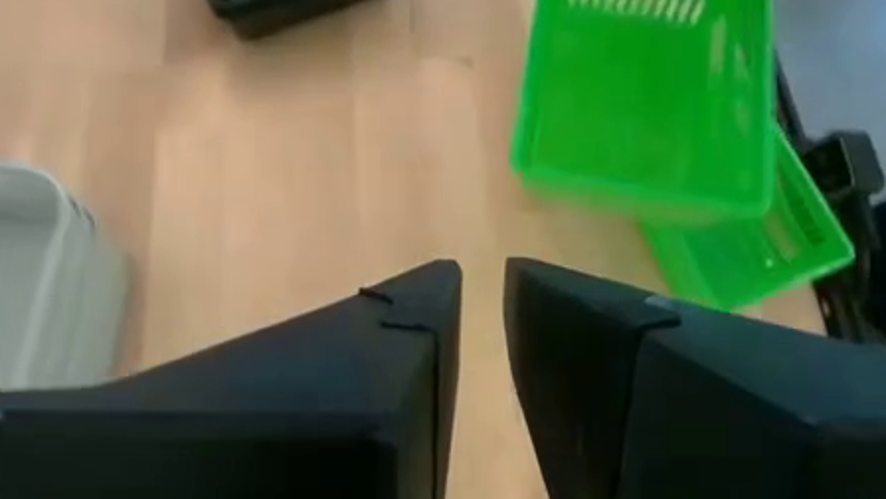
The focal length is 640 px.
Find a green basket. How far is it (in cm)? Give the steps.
Pixel: (736, 260)
Opposite edges: (668, 284), (818, 191)
Span in the image = sqrt((818 - 668)^2 + (284 - 191)^2) = 176 px
True span: about 11.7 cm
Depth = focal length * true span / span in the image = 640 * 11.7 / 176 = 42.5 cm
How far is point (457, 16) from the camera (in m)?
0.555
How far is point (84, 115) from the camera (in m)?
0.469
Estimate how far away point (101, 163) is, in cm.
45.6
